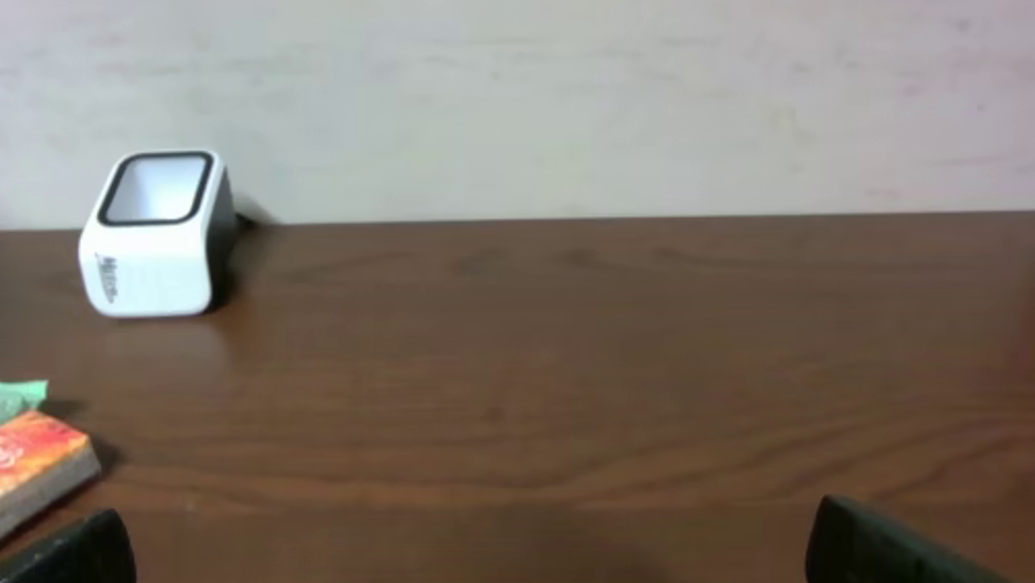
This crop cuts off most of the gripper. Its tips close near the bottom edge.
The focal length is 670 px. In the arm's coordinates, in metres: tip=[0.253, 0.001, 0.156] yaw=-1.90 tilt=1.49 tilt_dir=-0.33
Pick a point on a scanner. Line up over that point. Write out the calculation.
Scanner: pixel (158, 232)
Where the gripper would land: below the image
Gap right in the image ≈ -0.208 m
Gap up in the image ≈ 0.355 m
Image right, in the arm's axes = (cos(yaw), sin(yaw)) = (cos(-1.90), sin(-1.90)) = (-0.323, -0.946)
Image up, in the arm's axes = (-sin(yaw), cos(yaw)) = (0.946, -0.323)
Move = gap right * image right + gap up * image up = -0.208 * (-0.323, -0.946) + 0.355 * (0.946, -0.323) = (0.403, 0.082) m
Target = tip + move = (0.253, 0.001) + (0.403, 0.082) = (0.656, 0.083) m
Length of the move = sqrt(0.403^2 + 0.082^2) = 0.411 m
Lined up before the move (within 0.02 m)? 0.411 >= 0.02, so no
